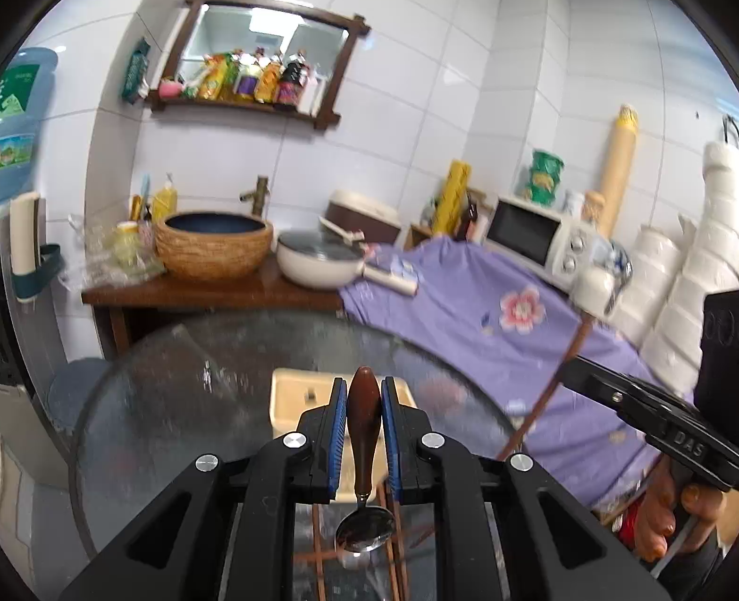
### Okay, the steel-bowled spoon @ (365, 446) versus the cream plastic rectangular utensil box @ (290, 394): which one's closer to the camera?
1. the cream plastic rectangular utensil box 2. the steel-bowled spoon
2

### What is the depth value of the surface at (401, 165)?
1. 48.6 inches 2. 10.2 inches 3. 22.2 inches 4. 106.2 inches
1

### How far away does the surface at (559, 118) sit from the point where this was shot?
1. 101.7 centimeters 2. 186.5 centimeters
1

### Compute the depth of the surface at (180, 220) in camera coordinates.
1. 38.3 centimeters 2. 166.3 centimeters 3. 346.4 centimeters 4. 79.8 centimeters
4

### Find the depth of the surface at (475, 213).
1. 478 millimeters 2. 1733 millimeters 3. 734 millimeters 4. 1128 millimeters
4

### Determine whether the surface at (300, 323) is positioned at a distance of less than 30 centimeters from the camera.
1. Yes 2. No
2

